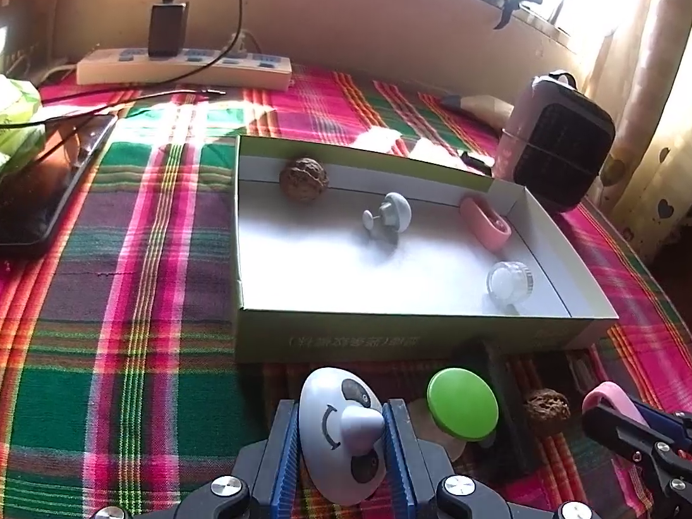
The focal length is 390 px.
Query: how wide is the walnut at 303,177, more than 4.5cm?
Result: nope
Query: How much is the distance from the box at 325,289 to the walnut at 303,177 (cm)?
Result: Straight line: 7.5cm.
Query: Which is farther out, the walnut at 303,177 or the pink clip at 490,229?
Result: The pink clip, by depth.
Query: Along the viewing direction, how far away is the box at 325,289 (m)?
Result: Estimated at 0.204m.
